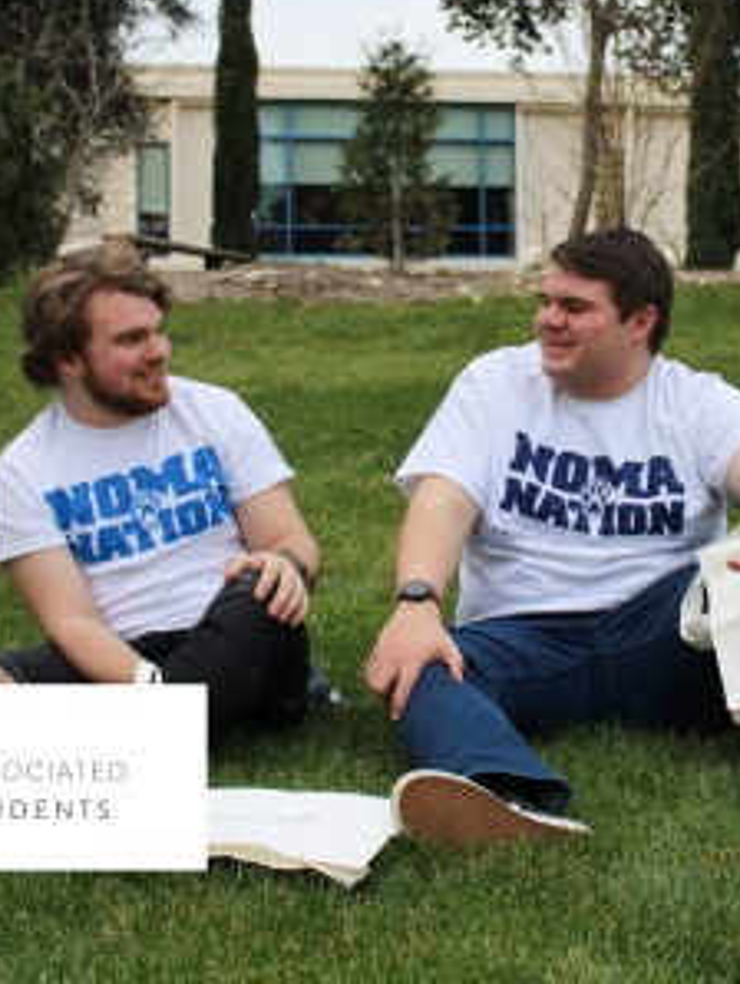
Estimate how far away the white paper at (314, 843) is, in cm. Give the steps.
Edges: (208, 824), (397, 833)
Real size ≈ 35.5 cm
Size in the image = √((397 - 208)² + (833 - 824)²) = 189 px
Focal length ≈ 1460 px
Distance from the camera = focal length · real size / size in the image = 1460 · 35.5 / 189 = 274.2 cm
